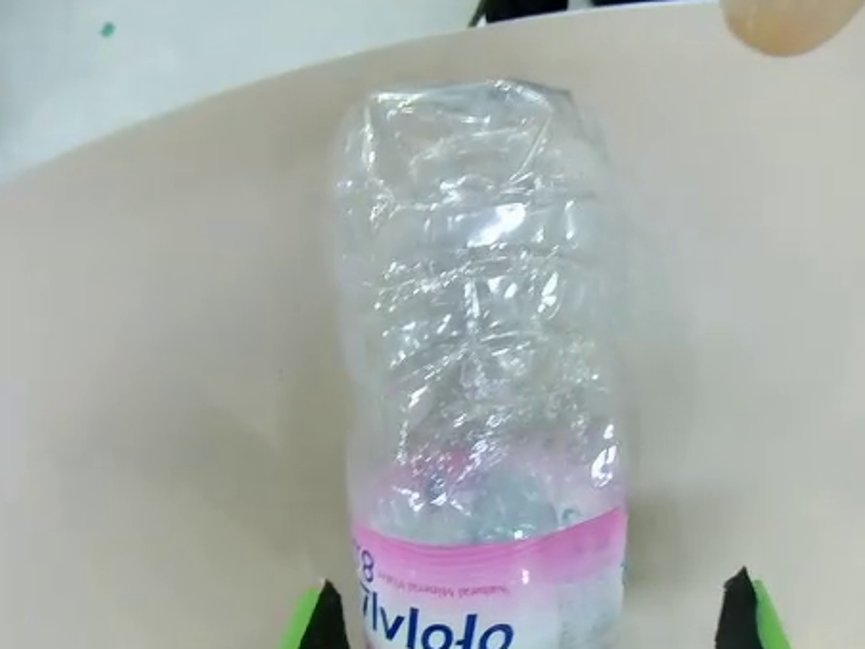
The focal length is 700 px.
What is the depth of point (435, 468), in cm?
11.1
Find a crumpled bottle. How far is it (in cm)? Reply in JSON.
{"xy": [479, 468], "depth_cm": 11.1}
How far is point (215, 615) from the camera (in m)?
0.166
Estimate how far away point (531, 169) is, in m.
0.105
